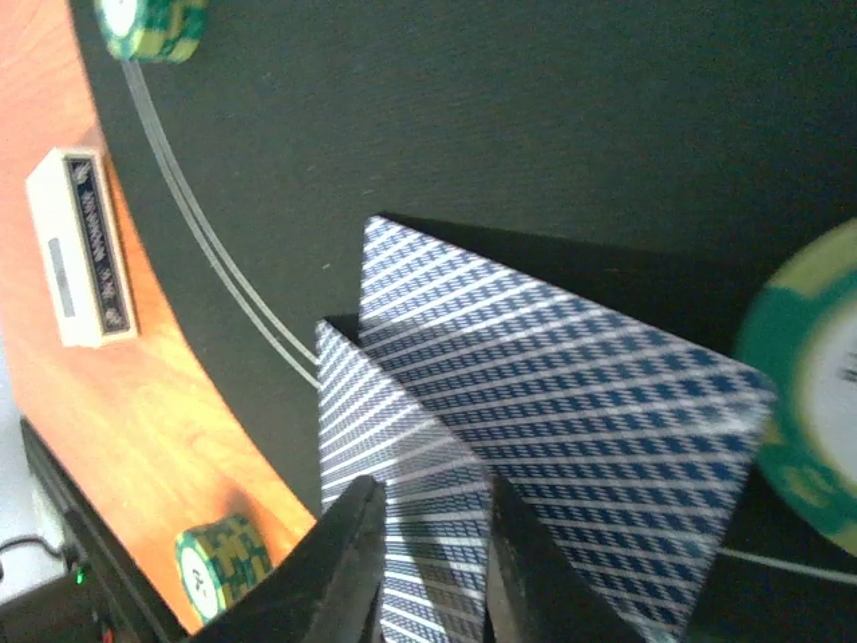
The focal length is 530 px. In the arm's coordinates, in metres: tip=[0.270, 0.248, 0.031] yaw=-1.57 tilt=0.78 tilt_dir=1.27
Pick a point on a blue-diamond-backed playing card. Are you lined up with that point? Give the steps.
Blue-diamond-backed playing card: pixel (620, 427)
Where the gripper would land if it went straight down: (444, 501)
Gap right in the image ≈ 0.030 m
Gap up in the image ≈ 0.023 m
Image right, in the arm's axes = (cos(yaw), sin(yaw)) = (cos(-1.57), sin(-1.57)) = (0.001, -1.000)
Image up, in the arm's axes = (-sin(yaw), cos(yaw)) = (1.000, 0.001)
Move = gap right × image right + gap up × image up = 0.030 × (0.001, -1.000) + 0.023 × (1.000, 0.001) = (0.023, -0.030) m
New position = tip + move = (0.270, 0.248) + (0.023, -0.030) = (0.293, 0.218) m
Distance to move = √(0.023² + (-0.030)²) = 0.038 m
Lined up (within 0.02 m)? 0.038 ≥ 0.02, so no
